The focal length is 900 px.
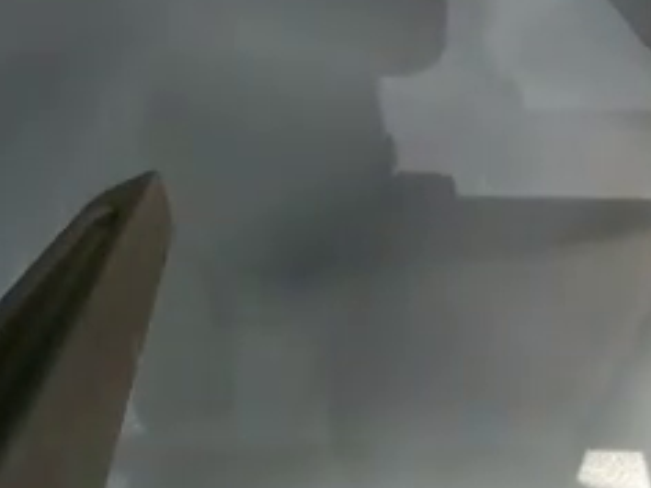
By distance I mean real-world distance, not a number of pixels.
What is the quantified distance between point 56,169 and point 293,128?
0.05 m

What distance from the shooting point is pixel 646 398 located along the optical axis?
0.15m

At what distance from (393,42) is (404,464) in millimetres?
76

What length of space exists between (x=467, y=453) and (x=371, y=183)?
0.169 feet

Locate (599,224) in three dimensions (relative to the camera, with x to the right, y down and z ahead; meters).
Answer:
(0.048, -0.003, 0.154)

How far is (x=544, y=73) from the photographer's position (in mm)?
157

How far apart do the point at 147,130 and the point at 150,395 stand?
0.160 feet

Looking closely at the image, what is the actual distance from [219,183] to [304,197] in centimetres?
1.6

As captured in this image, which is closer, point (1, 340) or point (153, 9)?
point (1, 340)

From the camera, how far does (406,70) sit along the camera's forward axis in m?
0.16

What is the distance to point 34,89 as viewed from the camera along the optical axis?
0.18 meters

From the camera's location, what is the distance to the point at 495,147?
159mm

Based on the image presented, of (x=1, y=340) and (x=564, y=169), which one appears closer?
(x=1, y=340)

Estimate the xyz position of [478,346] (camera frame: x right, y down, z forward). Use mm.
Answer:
(27, 18, 159)

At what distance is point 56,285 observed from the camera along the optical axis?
0.10 meters

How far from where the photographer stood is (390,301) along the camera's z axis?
0.535 ft

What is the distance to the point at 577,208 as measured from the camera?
0.510 ft

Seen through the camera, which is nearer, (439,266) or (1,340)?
(1,340)

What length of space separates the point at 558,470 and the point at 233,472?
0.06 meters

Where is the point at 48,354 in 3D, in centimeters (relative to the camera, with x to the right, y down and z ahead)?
(-2.7, 1.1, 9.5)

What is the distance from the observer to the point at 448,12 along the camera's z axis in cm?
16.1
